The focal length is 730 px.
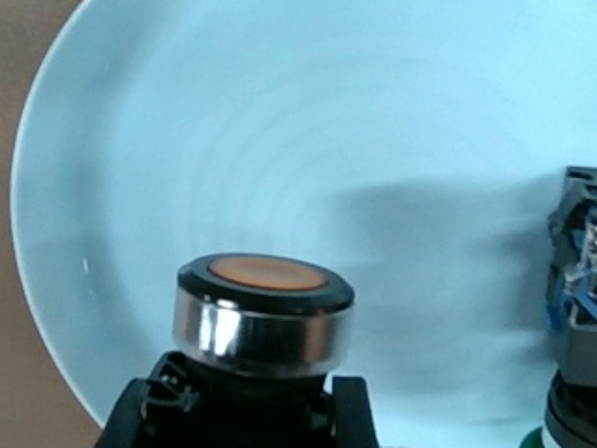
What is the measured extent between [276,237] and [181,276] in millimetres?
44

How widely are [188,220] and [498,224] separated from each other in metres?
0.078

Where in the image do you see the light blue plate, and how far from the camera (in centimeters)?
(400, 42), 15.8 centimeters

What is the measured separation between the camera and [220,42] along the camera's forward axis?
0.547 feet

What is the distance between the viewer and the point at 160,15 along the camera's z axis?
164 mm

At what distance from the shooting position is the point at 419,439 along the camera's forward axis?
8.06 inches

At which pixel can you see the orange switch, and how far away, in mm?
(258,315), 136 mm

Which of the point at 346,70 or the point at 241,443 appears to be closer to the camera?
the point at 241,443

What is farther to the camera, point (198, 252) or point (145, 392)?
point (198, 252)

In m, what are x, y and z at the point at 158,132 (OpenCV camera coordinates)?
(-0.035, -0.023, 0.181)

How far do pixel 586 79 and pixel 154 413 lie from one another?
11.2cm

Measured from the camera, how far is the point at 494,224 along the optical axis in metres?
0.174

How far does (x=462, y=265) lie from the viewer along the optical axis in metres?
0.180

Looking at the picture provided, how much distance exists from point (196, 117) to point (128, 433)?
75mm

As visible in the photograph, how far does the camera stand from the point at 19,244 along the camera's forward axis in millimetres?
185

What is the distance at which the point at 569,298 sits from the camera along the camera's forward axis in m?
0.153

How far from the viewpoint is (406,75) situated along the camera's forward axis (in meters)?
0.162

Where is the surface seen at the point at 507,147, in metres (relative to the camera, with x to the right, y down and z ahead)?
(0.048, -0.018, 0.165)

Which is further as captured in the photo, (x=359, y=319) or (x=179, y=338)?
(x=359, y=319)
